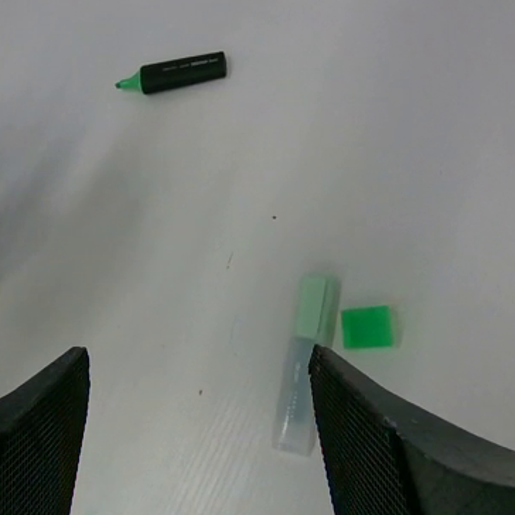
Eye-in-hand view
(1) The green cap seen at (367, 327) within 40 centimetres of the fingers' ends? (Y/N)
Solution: Y
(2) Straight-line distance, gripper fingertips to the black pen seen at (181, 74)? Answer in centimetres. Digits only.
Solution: 37.2
